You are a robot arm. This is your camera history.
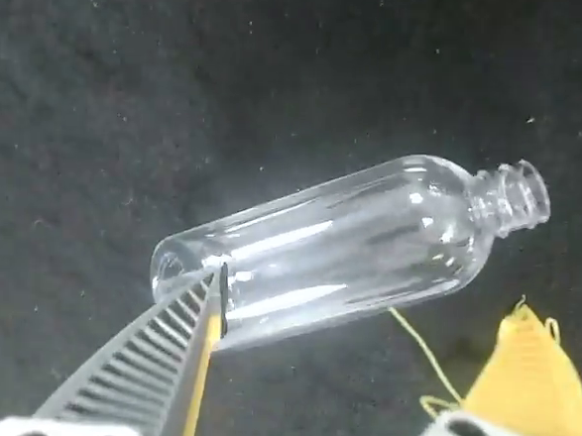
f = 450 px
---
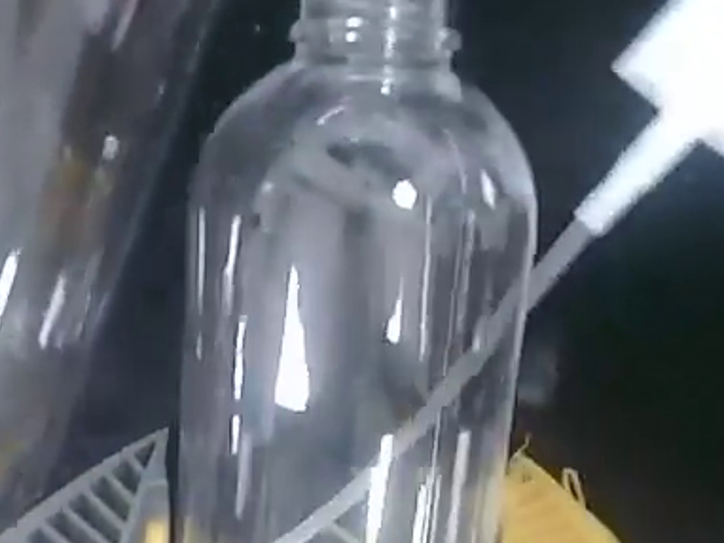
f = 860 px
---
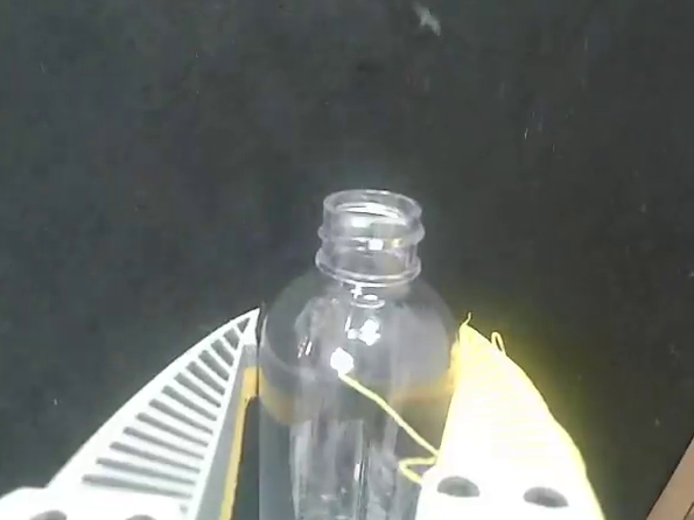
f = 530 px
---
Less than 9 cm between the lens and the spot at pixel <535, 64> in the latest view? No.
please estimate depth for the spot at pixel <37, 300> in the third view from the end 18.5 cm.
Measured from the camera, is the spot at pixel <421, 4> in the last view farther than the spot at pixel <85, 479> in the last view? Yes.
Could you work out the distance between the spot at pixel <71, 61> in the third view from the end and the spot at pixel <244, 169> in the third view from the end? 6.7 cm.
